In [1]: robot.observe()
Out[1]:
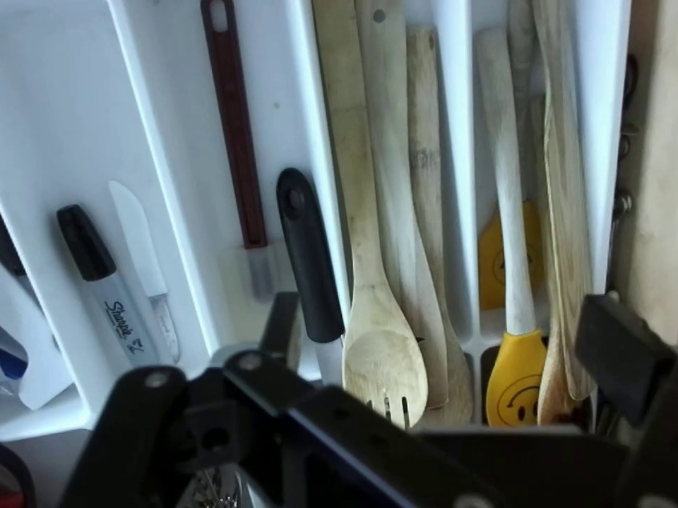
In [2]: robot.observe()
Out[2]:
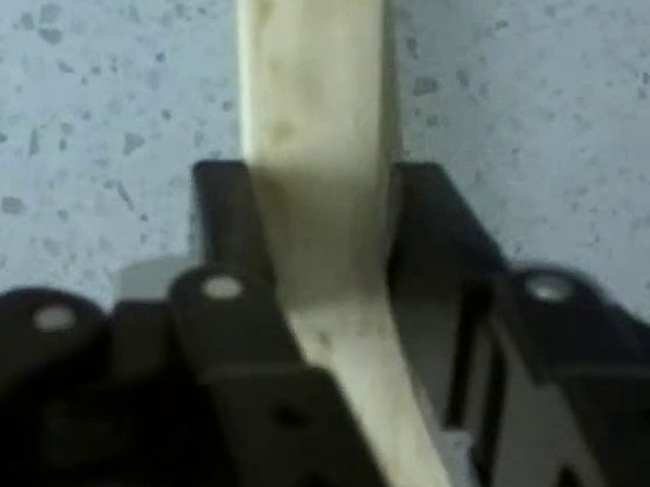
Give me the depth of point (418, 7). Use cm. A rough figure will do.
Close to 25 cm.
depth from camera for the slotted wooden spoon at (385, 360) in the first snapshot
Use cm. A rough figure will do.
It's 36 cm away.
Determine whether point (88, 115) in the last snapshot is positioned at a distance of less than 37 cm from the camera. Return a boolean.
True
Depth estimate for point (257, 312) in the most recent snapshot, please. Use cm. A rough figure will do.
Approximately 13 cm.
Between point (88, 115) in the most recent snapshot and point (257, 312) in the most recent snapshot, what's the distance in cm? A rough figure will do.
I'd say 10 cm.
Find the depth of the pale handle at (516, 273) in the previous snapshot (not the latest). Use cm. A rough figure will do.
About 36 cm from the camera.
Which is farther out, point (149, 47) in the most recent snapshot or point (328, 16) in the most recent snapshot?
My answer is point (149, 47) in the most recent snapshot.
